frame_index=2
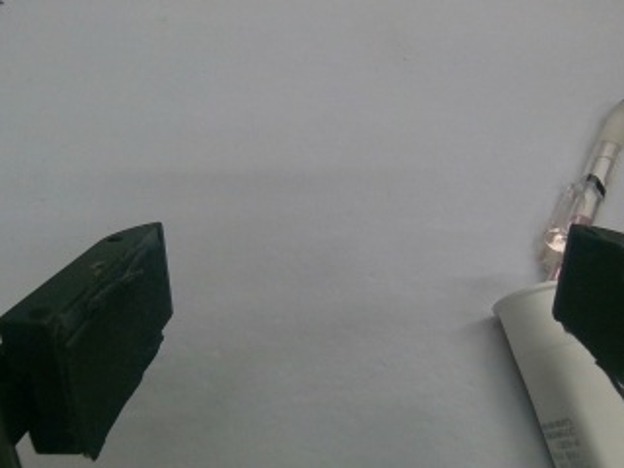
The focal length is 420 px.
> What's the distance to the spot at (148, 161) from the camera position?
16.2 centimeters
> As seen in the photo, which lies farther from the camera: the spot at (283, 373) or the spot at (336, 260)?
the spot at (336, 260)
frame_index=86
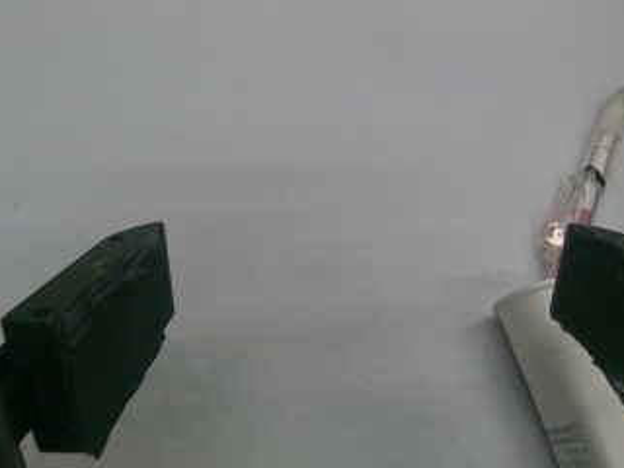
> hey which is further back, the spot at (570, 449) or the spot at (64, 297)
the spot at (570, 449)
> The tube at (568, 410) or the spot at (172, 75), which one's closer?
the tube at (568, 410)
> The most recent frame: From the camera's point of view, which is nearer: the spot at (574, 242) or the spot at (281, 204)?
the spot at (574, 242)
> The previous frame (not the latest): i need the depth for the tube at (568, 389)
11.3 centimeters
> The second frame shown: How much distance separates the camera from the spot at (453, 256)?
15.0 centimeters
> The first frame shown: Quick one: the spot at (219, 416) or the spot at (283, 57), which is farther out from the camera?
the spot at (283, 57)
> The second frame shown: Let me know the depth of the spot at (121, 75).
17.9 centimeters
